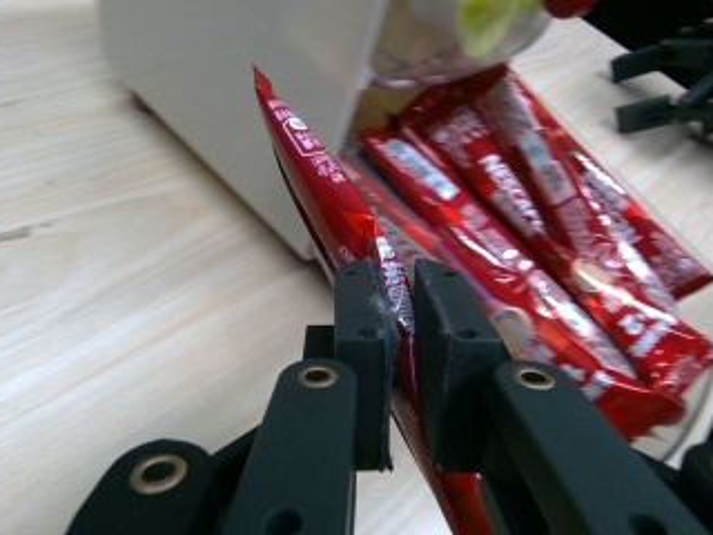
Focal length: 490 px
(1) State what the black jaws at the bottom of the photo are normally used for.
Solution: They are used for gripping and picking up objects.
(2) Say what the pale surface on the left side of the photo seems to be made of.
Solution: It seems to be made of light wood or a wood-look laminate.
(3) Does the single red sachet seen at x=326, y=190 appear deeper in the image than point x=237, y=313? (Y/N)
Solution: N.
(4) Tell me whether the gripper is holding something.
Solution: Yes, it is.
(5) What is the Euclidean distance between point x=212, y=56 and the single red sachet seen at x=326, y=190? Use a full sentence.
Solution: Taking depth into account, point x=212, y=56 and the single red sachet seen at x=326, y=190 are 11.1 centimetres apart.
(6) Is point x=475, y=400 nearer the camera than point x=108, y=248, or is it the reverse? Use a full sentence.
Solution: Between point x=475, y=400 and point x=108, y=248, the one that comes first in depth is point x=475, y=400.
